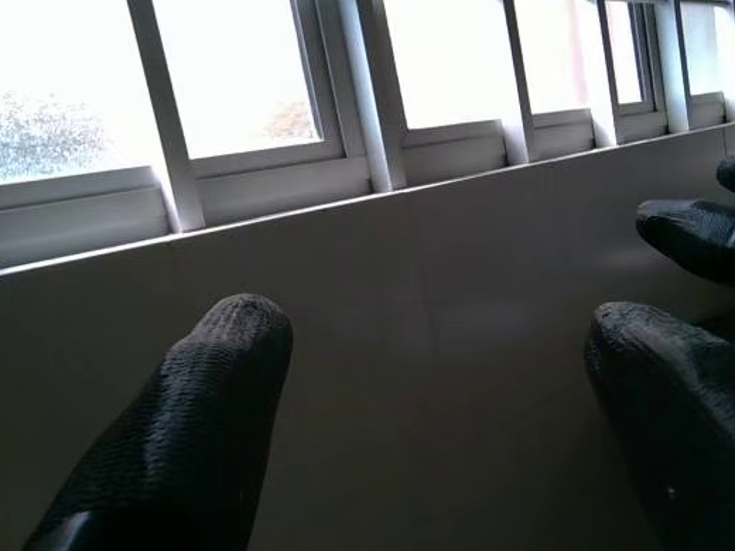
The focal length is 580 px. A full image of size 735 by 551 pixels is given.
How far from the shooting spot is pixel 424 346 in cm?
45.0

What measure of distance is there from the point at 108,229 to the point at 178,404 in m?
0.368

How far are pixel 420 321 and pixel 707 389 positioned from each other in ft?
1.243

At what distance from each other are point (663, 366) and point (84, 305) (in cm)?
31.6

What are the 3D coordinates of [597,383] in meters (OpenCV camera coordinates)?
(0.041, 0.019, 0.100)

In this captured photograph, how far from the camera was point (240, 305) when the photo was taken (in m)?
0.090

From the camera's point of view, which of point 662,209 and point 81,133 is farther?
point 81,133

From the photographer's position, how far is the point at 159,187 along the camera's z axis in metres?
0.406

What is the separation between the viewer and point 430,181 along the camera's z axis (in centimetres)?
54.3

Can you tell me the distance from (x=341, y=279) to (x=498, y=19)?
34.4cm

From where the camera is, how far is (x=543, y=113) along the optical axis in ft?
2.108

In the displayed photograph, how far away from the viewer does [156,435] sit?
0.063 m

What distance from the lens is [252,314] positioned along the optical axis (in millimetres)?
89

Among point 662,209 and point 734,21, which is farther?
point 734,21

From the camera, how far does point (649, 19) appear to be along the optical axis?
2.541ft

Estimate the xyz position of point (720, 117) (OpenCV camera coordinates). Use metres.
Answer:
(0.568, -0.254, 0.879)

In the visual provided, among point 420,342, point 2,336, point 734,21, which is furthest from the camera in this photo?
point 734,21

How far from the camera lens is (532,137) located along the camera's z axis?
590 mm

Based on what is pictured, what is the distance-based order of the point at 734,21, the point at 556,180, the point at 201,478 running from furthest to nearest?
1. the point at 734,21
2. the point at 556,180
3. the point at 201,478

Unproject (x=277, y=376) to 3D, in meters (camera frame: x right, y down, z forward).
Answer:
(-0.014, 0.016, 0.093)

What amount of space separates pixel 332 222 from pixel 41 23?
0.228 metres

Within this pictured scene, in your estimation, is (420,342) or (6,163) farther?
(420,342)

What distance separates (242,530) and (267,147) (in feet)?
1.364
